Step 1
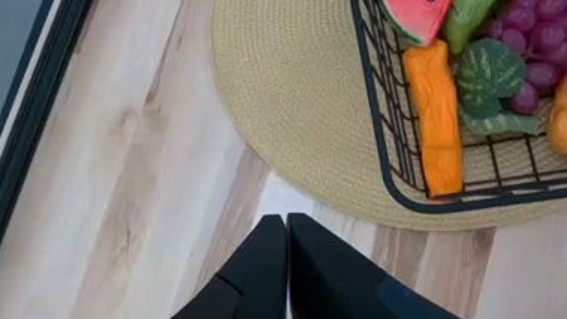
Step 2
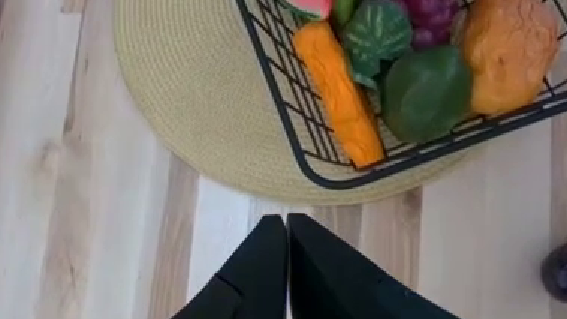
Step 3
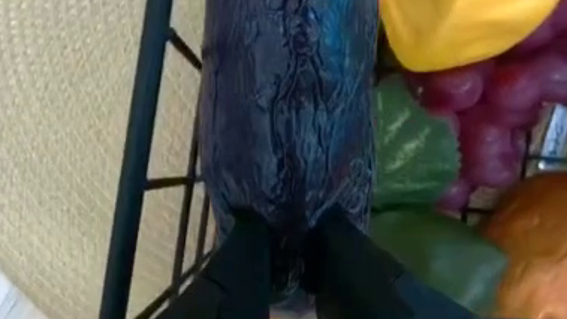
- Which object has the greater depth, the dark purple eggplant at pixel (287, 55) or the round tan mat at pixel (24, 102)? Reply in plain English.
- When the dark purple eggplant at pixel (287, 55) and the round tan mat at pixel (24, 102) are compared by camera distance, the farther is the round tan mat.
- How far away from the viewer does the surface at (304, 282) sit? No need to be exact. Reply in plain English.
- The estimated depth of the surface at (304, 282) from the camera is 101 mm.
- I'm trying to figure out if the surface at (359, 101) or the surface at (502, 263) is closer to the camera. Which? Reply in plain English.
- Of the two, the surface at (359, 101) and the surface at (502, 263), the one nearest the camera is the surface at (359, 101).
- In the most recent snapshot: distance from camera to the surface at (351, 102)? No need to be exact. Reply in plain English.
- From where the picture was taken, the surface at (351, 102) is about 101 mm away.
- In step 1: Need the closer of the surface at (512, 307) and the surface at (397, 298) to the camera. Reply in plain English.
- Comparing how far the surface at (512, 307) and the surface at (397, 298) are from the camera, the nearer is the surface at (397, 298).
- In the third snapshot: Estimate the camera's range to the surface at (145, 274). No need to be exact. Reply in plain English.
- The camera sees the surface at (145, 274) at a depth of 210 mm.
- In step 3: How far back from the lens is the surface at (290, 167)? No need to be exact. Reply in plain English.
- The distance between the lens and the surface at (290, 167) is 97 mm.
